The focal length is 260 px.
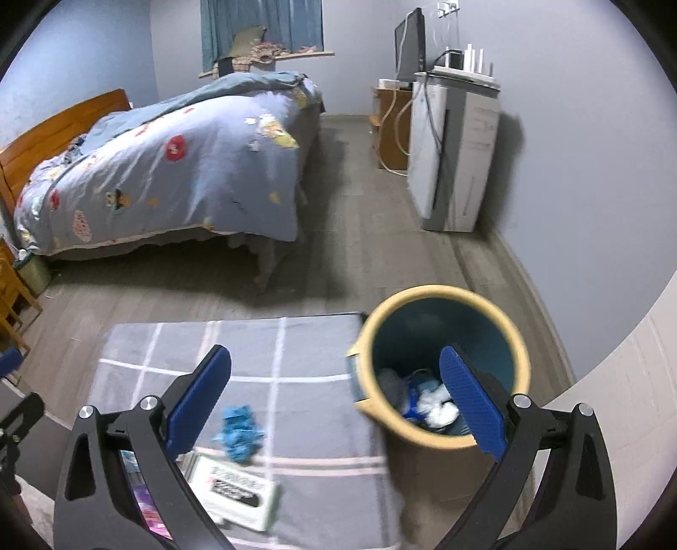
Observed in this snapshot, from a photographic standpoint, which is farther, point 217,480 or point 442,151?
point 442,151

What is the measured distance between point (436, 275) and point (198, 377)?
81.5 centimetres

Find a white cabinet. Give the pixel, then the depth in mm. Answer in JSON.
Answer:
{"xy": [457, 156], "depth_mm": 753}

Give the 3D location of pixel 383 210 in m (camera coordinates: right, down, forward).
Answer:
(0.209, -0.287, 1.091)

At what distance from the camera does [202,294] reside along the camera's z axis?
30.31 inches

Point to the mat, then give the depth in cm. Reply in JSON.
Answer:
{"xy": [296, 381], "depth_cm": 33.7}

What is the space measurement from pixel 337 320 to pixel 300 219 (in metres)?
0.732

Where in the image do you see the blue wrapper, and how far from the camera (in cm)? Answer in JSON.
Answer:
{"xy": [240, 431], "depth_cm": 26.3}

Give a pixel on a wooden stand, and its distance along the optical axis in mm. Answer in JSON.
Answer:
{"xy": [391, 127], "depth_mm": 1256}

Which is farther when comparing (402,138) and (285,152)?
(402,138)

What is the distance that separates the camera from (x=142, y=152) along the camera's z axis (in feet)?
1.814

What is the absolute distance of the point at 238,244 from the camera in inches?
28.51

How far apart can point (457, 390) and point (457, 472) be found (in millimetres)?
505

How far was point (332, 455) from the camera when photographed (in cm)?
26.0

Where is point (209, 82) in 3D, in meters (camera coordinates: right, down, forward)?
(-1.533, -2.369, 2.223)

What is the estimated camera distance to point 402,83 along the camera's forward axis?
1127mm

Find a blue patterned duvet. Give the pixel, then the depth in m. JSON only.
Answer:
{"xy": [169, 169], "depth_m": 0.575}

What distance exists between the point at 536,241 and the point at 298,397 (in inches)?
30.48

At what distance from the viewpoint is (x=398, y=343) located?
0.455m

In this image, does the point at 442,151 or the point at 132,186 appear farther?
the point at 442,151

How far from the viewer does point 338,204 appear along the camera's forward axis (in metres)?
1.135

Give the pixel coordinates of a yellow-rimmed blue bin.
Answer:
[439,364]

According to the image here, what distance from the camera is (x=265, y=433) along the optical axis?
11.13 inches
